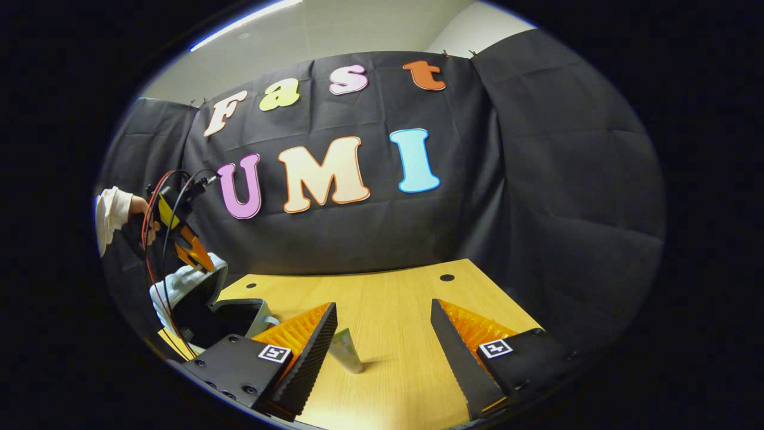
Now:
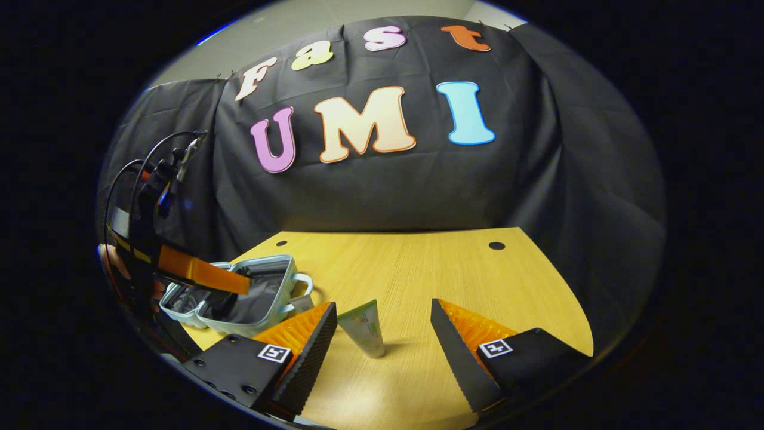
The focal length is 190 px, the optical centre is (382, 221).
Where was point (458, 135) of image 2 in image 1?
[407, 184]
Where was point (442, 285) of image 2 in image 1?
[401, 314]
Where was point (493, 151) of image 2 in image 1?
[439, 196]
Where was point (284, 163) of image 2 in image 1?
[250, 211]
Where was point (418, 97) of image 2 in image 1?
[373, 146]
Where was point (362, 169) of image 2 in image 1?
[322, 219]
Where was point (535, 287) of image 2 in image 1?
[484, 309]
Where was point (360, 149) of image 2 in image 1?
[320, 200]
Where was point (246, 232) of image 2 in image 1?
[215, 274]
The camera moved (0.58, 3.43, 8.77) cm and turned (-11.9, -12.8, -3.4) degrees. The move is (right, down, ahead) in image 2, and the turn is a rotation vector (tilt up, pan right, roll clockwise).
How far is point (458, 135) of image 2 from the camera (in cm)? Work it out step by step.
Match in image 1: (407, 184)
Lens distortion: too large to triangulate
Depth by eye: about 55.5 cm
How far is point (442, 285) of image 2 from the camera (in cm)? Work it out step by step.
Match in image 1: (401, 314)
Lens distortion: too large to triangulate
Depth by eye: about 41.4 cm
